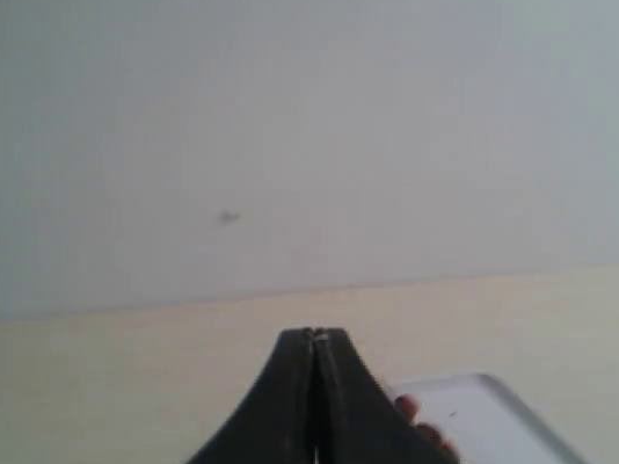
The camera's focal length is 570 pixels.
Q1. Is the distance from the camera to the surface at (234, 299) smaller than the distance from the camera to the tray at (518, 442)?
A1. no

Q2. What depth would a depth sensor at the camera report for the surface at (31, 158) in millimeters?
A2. approx. 613mm

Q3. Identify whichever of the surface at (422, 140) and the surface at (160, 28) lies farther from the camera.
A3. the surface at (422, 140)

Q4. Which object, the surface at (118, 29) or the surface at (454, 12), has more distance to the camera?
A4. the surface at (454, 12)

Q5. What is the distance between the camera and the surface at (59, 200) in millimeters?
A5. approx. 639mm

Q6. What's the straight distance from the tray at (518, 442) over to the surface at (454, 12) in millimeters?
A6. approx. 485mm

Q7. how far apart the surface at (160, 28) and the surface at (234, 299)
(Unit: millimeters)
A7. approx. 342mm

